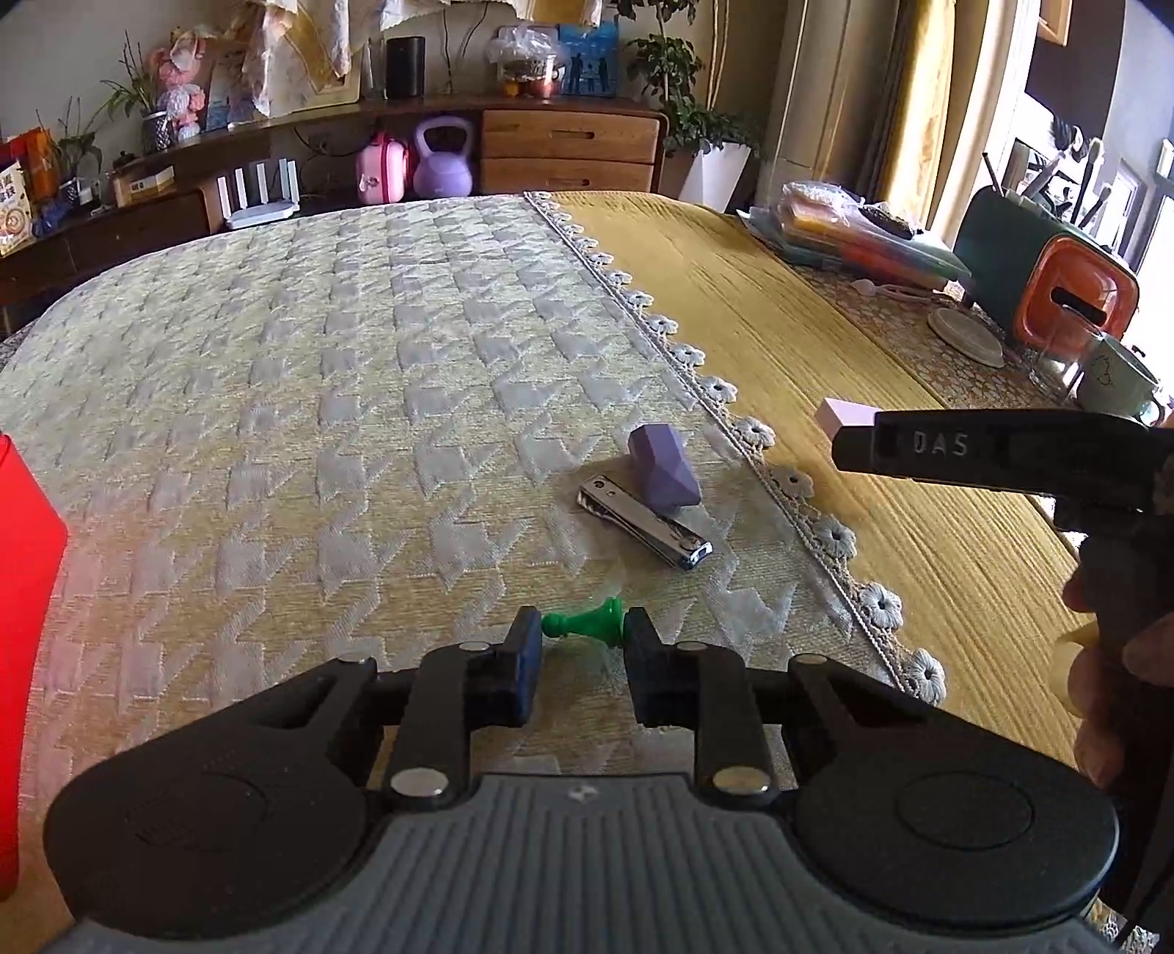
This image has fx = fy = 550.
the purple toy seen at [666, 478] est. width ... 0.8 inches
range to the yellow cloth seen at [976, 564] ... 8.2 inches
range to the purple toy seen at [666, 478] ... 8.2 inches
